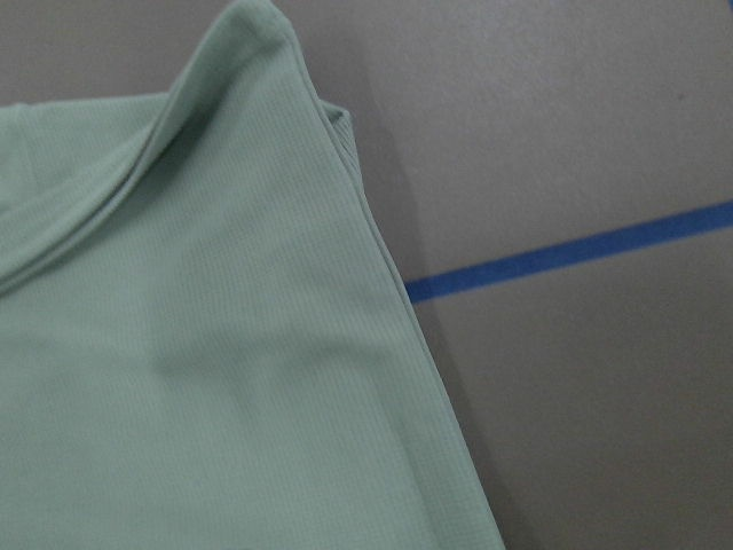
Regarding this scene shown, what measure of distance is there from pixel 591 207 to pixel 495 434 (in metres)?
0.100

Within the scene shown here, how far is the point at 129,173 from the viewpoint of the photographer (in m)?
0.264

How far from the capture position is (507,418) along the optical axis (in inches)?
8.39

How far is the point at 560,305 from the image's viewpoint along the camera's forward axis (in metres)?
0.215

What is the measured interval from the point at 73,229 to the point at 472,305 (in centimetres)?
20.1

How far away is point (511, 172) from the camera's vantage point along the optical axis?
0.744 feet

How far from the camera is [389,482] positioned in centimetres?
21.6

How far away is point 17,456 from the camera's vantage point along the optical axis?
0.845 ft

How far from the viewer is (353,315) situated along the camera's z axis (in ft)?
0.734

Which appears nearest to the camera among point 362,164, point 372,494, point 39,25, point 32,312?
point 372,494

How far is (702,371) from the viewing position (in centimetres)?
20.0

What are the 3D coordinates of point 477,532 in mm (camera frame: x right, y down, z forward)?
(42, 100, 205)

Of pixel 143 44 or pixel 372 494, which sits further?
pixel 143 44

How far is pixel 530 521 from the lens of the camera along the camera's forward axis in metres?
0.206

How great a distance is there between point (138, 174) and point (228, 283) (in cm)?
7.6

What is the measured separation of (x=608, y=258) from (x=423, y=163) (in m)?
0.087

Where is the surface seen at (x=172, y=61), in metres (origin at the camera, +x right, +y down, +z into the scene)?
(-0.101, -0.109, 0.272)

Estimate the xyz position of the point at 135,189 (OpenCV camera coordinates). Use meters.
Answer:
(-0.115, -0.041, 0.262)

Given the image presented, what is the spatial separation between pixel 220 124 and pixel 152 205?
5.2cm

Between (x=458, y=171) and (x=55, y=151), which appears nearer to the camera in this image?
(x=458, y=171)

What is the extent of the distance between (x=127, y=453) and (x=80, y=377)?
4.4 centimetres

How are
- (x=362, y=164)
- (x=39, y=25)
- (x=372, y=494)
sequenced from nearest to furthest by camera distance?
(x=372, y=494), (x=362, y=164), (x=39, y=25)

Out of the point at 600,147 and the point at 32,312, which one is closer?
the point at 600,147
